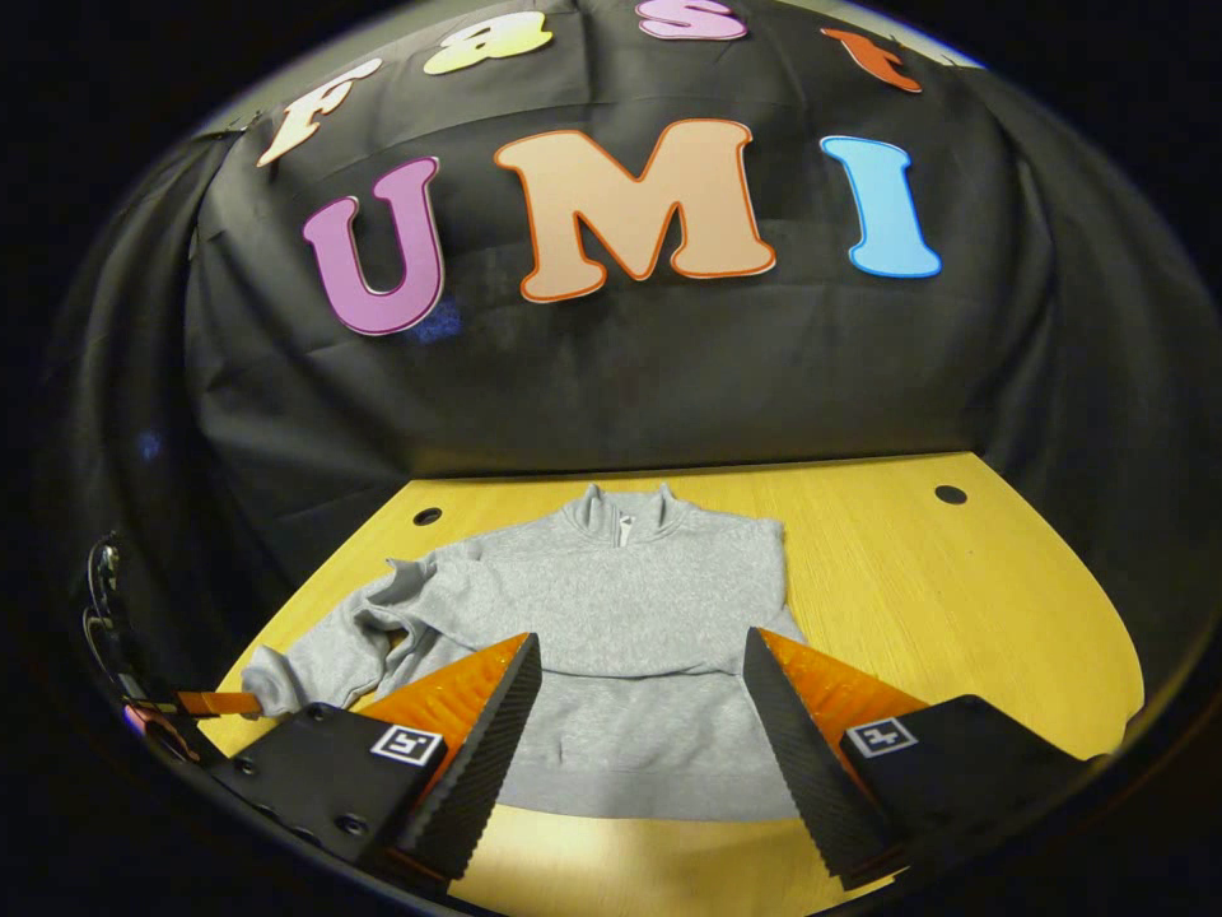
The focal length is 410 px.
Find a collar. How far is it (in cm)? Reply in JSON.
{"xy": [653, 507], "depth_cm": 54.3}
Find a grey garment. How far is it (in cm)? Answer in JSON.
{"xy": [642, 577], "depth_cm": 42.8}
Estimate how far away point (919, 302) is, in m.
0.492
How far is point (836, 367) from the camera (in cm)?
55.2
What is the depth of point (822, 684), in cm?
9.7
